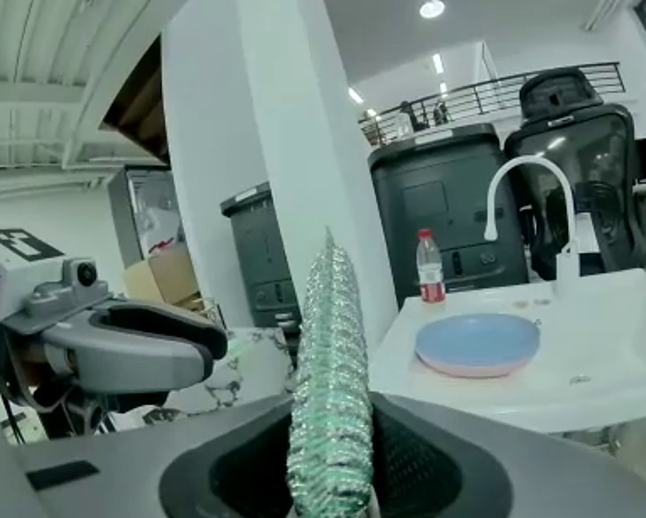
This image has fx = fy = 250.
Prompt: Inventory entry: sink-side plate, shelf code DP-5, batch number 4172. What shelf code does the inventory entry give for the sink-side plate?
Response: The shelf code given for the sink-side plate is DP-5.

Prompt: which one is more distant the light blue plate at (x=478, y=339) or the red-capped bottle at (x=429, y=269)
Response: The red-capped bottle.

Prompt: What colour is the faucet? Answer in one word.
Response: White

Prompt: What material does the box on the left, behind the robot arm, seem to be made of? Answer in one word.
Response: Cardboard

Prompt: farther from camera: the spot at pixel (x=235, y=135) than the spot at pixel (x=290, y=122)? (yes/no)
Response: Yes.

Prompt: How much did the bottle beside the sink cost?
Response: The photo doesn't show what the bottle cost, so I can't tell.

